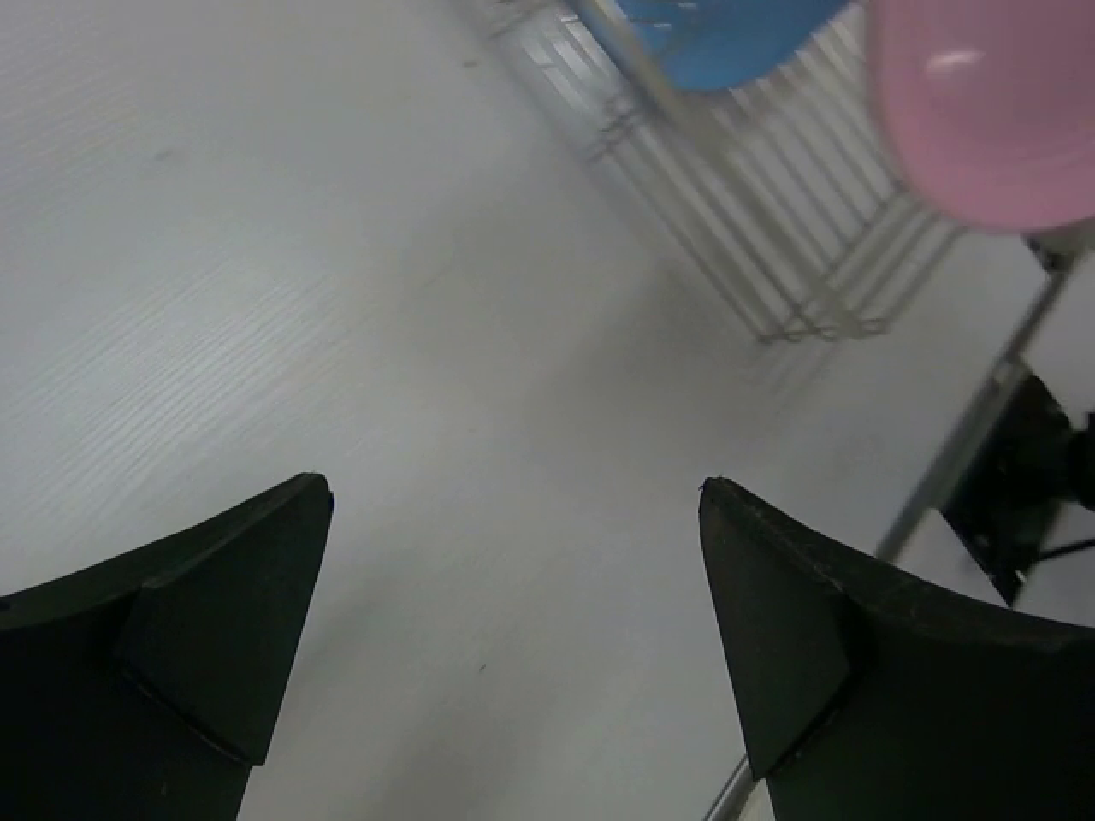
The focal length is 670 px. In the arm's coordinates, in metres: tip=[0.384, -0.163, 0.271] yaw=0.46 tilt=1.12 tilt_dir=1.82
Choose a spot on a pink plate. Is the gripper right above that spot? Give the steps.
Pink plate: at (993, 120)
Spot straight below the gripper: (351, 526)
Offset right in the picture ≈ 0.177 m
Offset up in the picture ≈ 0.137 m
Picture right, in the arm's axes = (cos(yaw), sin(yaw)) = (cos(0.46), sin(0.46)) = (0.896, 0.444)
Picture up, in the arm's axes = (-sin(yaw), cos(yaw)) = (-0.444, 0.896)
Move = offset right · picture right + offset up · picture up = 0.177 · (0.896, 0.444) + 0.137 · (-0.444, 0.896) = (0.098, 0.201) m
New position = tip + move = (0.384, -0.163) + (0.098, 0.201) = (0.482, 0.038) m
Distance to move = √(0.098² + 0.201²) = 0.224 m
Lined up (within 0.02 m)? 0.224 ≥ 0.02, so no
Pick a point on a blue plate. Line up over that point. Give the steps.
Blue plate: at (719, 35)
Spot straight below the gripper: (351, 526)
Offset right in the picture ≈ 0.220 m
Offset up in the picture ≈ 0.338 m
Picture right, in the arm's axes = (cos(yaw), sin(yaw)) = (cos(0.46), sin(0.46)) = (0.896, 0.444)
Picture up, in the arm's axes = (-sin(yaw), cos(yaw)) = (-0.444, 0.896)
Move = offset right · picture right + offset up · picture up = 0.220 · (0.896, 0.444) + 0.338 · (-0.444, 0.896) = (0.047, 0.401) m
New position = tip + move = (0.384, -0.163) + (0.047, 0.401) = (0.431, 0.238) m
Distance to move = √(0.047² + 0.401²) = 0.404 m
Lined up before the move (within 0.02 m)? 0.404 ≥ 0.02, so no
